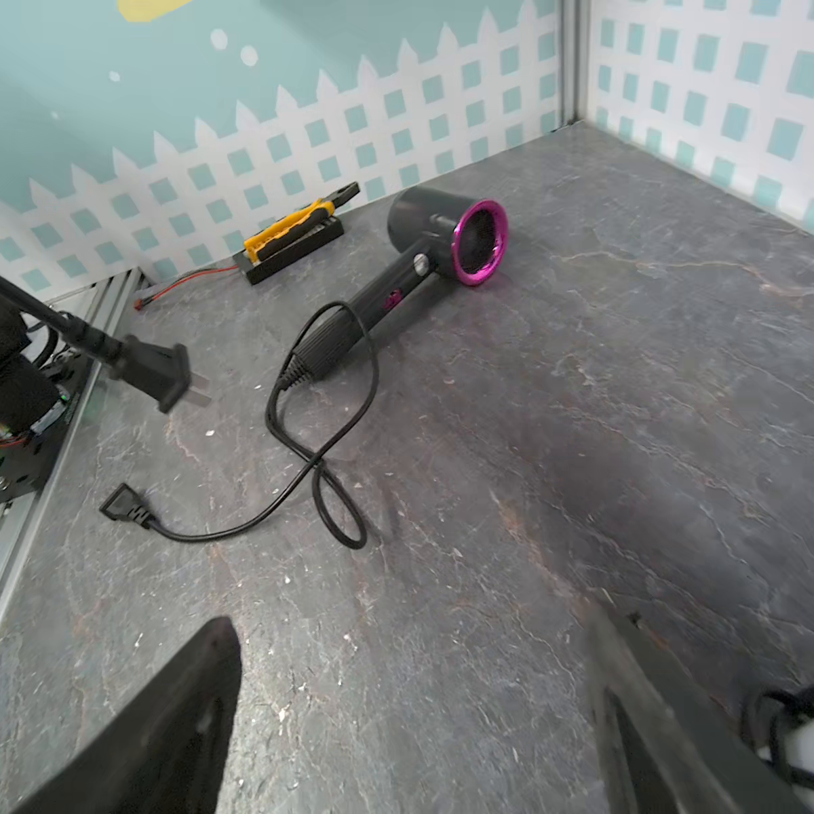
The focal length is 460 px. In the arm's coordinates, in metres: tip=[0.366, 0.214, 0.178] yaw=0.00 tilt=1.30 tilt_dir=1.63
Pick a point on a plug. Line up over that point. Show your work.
Plug: pixel (124, 507)
Where the gripper would land: (481, 799)
Offset right in the image ≈ -0.263 m
Offset up in the image ≈ 0.172 m
Image right, in the arm's axes = (cos(yaw), sin(yaw)) = (cos(0.00), sin(0.00)) = (1.000, 0.000)
Image up, in the arm's axes = (-sin(yaw), cos(yaw)) = (0.000, 1.000)
Move = offset right × image right + offset up × image up = -0.263 × (1.000, 0.000) + 0.172 × (0.000, 1.000) = (-0.263, 0.172) m
New position = tip + move = (0.366, 0.214) + (-0.263, 0.172) = (0.103, 0.386) m
Length of the move = √((-0.263)² + 0.172²) = 0.314 m
Lined up before moving (within 0.02 m)? 0.314 ≥ 0.02, so no
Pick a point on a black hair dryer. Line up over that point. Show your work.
Black hair dryer: pixel (445, 230)
Where the gripper would land: (481, 799)
Offset right in the image ≈ 0.018 m (measured in the arm's xy plane; from this camera angle, the point appears left of the landing spot)
Offset up in the image ≈ 0.374 m
Image right, in the arm's axes = (cos(yaw), sin(yaw)) = (cos(0.00), sin(0.00)) = (1.000, 0.000)
Image up, in the arm's axes = (-sin(yaw), cos(yaw)) = (0.000, 1.000)
Move = offset right × image right + offset up × image up = 0.018 × (1.000, 0.000) + 0.374 × (0.000, 1.000) = (0.018, 0.374) m
New position = tip + move = (0.366, 0.214) + (0.018, 0.374) = (0.384, 0.588) m
Length of the move = √(0.018² + 0.374²) = 0.374 m
Lined up before moving (within 0.02 m)? 0.374 ≥ 0.02, so no
